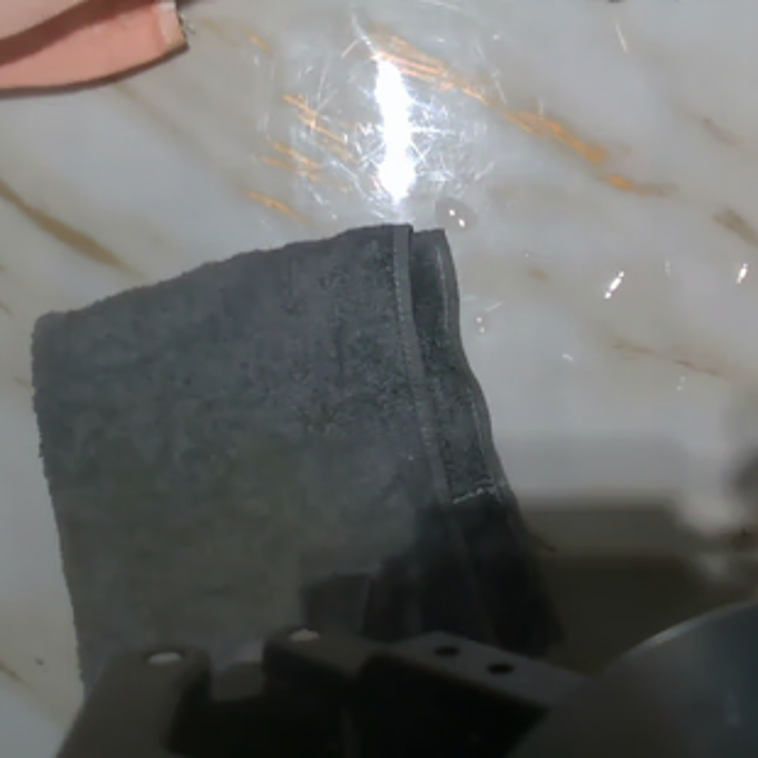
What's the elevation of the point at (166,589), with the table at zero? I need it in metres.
Its height is 0.043 m.
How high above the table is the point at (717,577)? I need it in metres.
It's 0.000 m up.
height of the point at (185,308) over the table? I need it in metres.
It's 0.041 m up.
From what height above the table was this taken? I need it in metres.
The camera is at 0.429 m.
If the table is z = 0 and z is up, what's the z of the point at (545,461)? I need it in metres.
Its height is 0.000 m.
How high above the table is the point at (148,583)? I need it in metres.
Its height is 0.042 m.
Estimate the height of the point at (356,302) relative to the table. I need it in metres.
It's 0.038 m up.
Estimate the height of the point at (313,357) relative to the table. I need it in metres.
Its height is 0.039 m.
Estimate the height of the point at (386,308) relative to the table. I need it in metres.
Its height is 0.038 m.
